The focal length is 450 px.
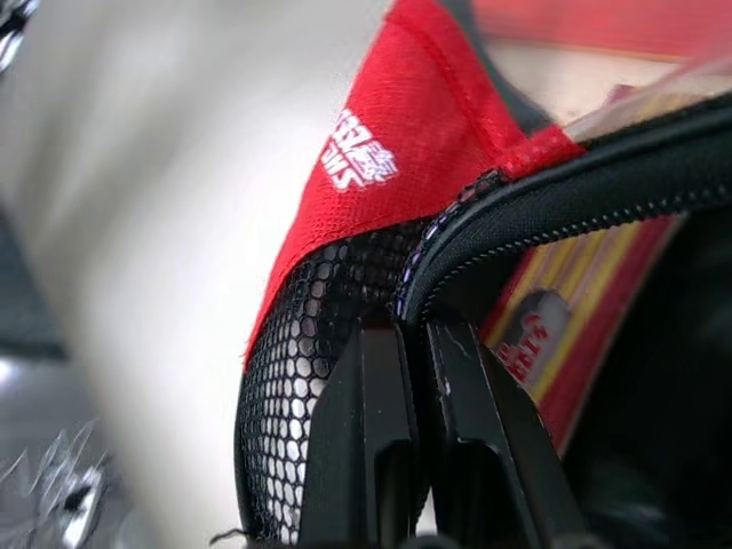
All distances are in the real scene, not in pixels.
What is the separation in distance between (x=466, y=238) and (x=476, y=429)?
0.030 m

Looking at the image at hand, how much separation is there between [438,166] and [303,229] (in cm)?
3.9

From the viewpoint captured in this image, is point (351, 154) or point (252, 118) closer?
point (351, 154)

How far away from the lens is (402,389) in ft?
0.220

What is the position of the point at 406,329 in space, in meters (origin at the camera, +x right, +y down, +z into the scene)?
(0.009, 0.010, 0.085)

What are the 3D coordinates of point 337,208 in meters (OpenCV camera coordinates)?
(-0.006, -0.017, 0.115)

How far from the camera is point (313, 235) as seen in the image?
11.6 centimetres

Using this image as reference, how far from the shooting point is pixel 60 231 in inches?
13.12

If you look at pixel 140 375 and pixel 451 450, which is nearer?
pixel 451 450

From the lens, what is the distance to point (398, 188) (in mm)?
116

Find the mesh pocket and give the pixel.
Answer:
(304, 388)

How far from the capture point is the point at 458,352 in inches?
2.87

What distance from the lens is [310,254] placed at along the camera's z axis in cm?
11.5

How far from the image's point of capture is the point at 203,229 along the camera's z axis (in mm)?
232

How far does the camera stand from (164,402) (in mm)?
223

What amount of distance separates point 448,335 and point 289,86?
6.94 inches

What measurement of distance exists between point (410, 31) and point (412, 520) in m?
0.134

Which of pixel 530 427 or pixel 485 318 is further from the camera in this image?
pixel 485 318
